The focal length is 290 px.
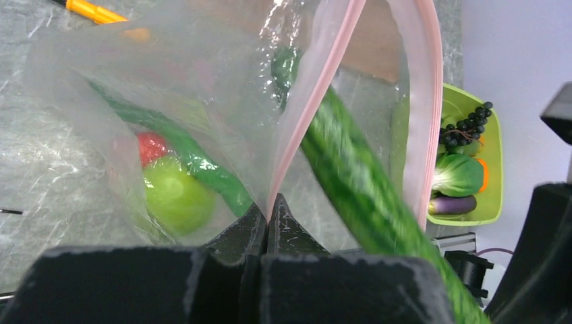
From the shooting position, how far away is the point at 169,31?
35.5cm

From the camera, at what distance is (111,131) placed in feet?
1.037

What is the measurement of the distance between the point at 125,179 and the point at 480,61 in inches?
34.58

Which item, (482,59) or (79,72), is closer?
(79,72)

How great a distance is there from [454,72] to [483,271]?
20.63 inches

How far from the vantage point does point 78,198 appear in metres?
0.305

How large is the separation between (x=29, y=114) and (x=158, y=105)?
120 millimetres

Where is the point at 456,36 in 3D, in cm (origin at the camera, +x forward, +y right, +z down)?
(78.2, 46.7, -34.5)

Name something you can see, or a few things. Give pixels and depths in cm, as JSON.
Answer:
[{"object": "bag", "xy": [102, 94], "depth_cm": 31.6}]

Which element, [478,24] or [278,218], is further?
[478,24]

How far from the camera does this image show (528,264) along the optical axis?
0.171 meters

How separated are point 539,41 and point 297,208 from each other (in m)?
0.703

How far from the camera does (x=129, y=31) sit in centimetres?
34.0

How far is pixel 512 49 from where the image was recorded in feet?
2.328

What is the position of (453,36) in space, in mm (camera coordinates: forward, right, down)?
(772, 452, -342)

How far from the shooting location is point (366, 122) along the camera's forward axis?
1.837ft

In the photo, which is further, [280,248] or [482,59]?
[482,59]

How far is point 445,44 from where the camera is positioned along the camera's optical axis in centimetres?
74.6
